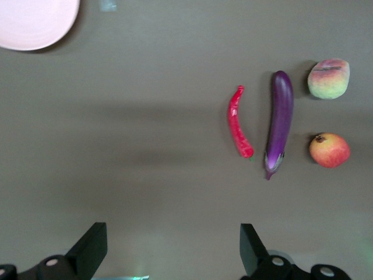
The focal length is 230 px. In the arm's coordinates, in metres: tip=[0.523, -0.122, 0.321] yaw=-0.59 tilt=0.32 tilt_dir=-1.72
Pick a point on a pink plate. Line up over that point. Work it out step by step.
Pink plate: at (32, 22)
Where the gripper would land: (160, 115)
Gap right in the picture ~ -0.203 m
Gap up in the picture ~ 0.171 m
Picture right, in the arm's axes = (cos(yaw), sin(yaw)) = (cos(-0.59), sin(-0.59)) = (0.831, -0.556)
Picture up, in the arm's axes = (-sin(yaw), cos(yaw)) = (0.556, 0.831)
Move = gap right * picture right + gap up * picture up = -0.203 * (0.831, -0.556) + 0.171 * (0.556, 0.831) = (-0.074, 0.255) m
Goal = tip + move = (0.523, -0.122) + (-0.074, 0.255) = (0.449, 0.133) m
Distance to move = sqrt((-0.074)**2 + 0.255**2) = 0.266 m
Lined up to begin with (within 0.02 m)? 0.266 >= 0.02, so no
